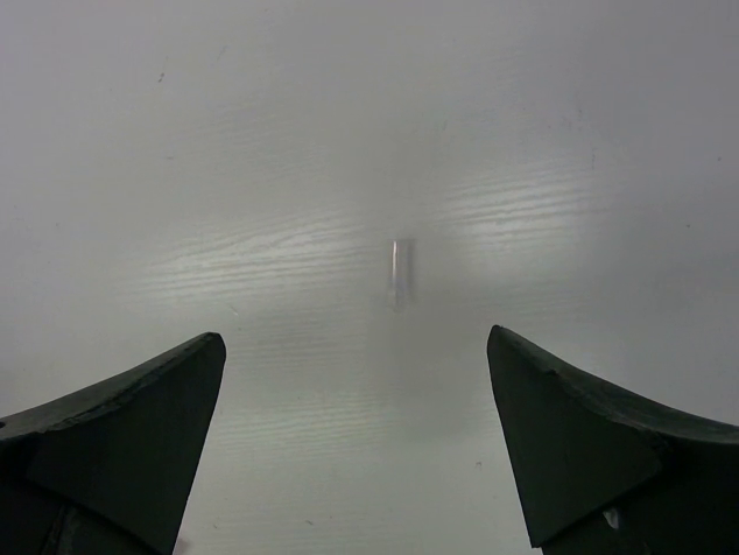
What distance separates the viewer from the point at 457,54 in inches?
10.23

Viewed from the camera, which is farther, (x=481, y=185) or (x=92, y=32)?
(x=92, y=32)

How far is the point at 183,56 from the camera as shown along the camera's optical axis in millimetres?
285

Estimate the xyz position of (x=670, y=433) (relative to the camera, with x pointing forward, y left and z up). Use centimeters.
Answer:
(6.5, -4.3, -2.2)

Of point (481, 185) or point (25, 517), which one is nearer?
point (25, 517)

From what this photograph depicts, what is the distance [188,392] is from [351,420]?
178 mm

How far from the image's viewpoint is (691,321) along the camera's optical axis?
0.250 meters

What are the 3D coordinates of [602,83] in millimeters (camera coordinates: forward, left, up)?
(249, -127, 106)

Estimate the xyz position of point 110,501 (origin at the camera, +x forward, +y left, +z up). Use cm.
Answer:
(8.5, 4.8, -4.2)

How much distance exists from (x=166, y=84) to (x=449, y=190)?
189 mm

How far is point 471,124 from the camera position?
261 millimetres

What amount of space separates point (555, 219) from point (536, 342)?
7.0 cm

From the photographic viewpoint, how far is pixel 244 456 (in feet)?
0.972

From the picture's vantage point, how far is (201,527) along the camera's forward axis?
0.305 meters

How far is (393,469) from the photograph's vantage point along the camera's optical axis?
28.1 cm

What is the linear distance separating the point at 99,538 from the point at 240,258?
0.711 feet

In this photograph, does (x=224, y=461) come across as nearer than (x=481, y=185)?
No

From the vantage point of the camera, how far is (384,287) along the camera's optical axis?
0.275 meters

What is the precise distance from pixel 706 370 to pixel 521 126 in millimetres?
169

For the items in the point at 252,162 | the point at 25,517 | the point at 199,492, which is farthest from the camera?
the point at 199,492

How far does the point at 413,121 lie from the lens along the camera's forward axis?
0.266 meters

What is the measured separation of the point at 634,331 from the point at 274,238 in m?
0.215

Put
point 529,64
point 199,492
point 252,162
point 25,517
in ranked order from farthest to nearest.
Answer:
point 199,492
point 252,162
point 529,64
point 25,517
